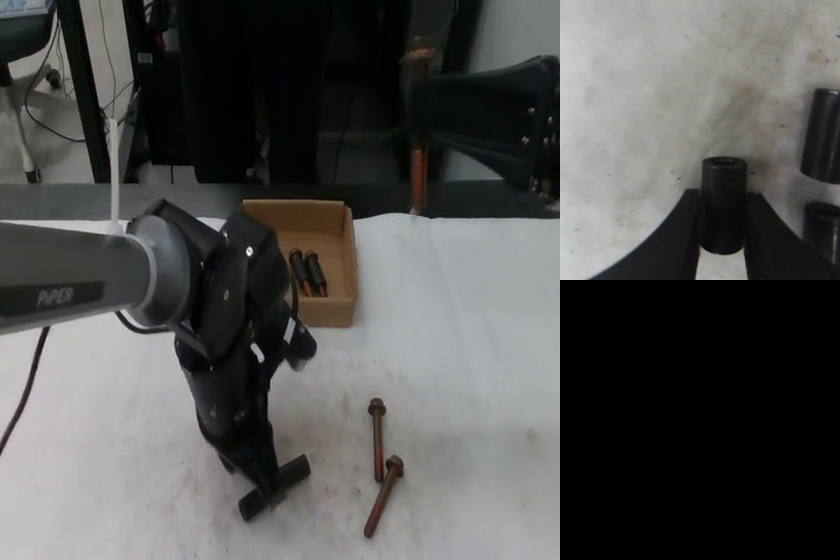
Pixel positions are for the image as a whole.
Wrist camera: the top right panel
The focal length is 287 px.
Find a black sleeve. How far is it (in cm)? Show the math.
Position in the image: (724, 187)
Edges: (720, 254), (725, 156)
Size in pixels = √((725 − 720)² + (254 − 156)²) = 98 px
Real size ≈ 3.6 cm
Distance from the camera = focal length × real size / size in pixels = 287 × 3.6 / 98 = 10.5 cm
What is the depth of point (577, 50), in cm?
12.0
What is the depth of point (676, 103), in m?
0.122
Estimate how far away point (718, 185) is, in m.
0.103
